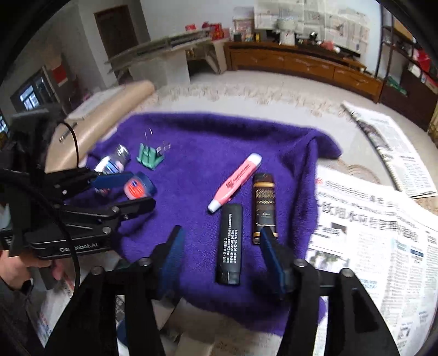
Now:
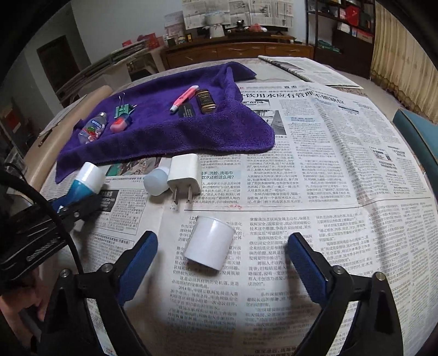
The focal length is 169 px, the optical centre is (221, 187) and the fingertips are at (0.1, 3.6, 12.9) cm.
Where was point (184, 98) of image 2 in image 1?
[234, 187]
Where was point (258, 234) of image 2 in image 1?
out of view
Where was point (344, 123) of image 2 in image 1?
[401, 290]
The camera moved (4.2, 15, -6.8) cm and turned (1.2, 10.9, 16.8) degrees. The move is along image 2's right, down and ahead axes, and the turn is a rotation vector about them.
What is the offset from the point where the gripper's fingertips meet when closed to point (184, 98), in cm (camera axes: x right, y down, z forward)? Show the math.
Match in image 1: (234, 187)
Lens distortion: too large to triangulate
Depth: about 24.2 cm
Right of the camera: about -6.1 cm
Down from the camera: about -14.4 cm
Offset = (right, down, depth) - fingertips = (-6.1, -14.4, 24.2) - (0.1, 3.6, 12.9) = (-6.2, -18.0, 11.3) cm
Between the fingers? no
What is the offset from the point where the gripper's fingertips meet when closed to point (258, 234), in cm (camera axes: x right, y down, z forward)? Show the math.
Match in image 1: out of view, so can't triangulate
Depth: about 12.5 cm
Right of the camera: about 2.8 cm
Down from the camera: about 3.7 cm
Offset = (right, down, depth) - fingertips = (2.8, 3.7, 12.5) - (0.1, 3.6, 12.9) = (2.7, 0.1, -0.4) cm
Between the fingers? maybe
